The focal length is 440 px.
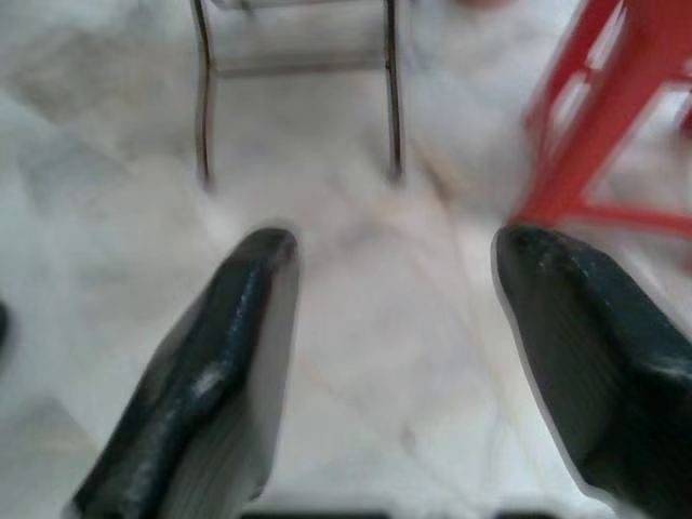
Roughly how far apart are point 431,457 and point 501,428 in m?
0.116

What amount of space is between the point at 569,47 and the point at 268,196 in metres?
0.621

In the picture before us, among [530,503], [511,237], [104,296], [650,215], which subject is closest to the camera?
[511,237]

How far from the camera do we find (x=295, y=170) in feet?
3.026

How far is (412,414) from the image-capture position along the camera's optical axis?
0.705m

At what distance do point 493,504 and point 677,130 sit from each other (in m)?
0.803

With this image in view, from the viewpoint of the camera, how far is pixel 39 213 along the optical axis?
95.1cm

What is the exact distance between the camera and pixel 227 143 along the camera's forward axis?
974mm

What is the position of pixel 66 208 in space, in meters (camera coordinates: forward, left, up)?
(0.948, 0.590, 0.095)

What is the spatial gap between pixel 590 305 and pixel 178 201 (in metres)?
0.942

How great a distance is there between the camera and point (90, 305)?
85.7 centimetres

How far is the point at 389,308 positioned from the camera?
0.795 metres

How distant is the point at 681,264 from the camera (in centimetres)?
81.1

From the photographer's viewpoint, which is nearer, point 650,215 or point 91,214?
point 650,215

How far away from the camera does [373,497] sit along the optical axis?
2.151 feet

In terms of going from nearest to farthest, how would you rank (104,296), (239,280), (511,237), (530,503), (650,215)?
(239,280)
(511,237)
(530,503)
(650,215)
(104,296)

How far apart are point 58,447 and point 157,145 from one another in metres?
0.631

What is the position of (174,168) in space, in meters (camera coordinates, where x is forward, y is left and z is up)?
(0.958, 0.362, 0.183)

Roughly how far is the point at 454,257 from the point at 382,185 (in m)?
0.206

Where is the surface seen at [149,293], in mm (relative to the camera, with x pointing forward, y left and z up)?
(849, 369, -79)

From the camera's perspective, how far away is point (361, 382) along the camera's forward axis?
0.743 m

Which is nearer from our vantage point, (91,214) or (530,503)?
(530,503)

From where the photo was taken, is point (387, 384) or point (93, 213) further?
point (93, 213)
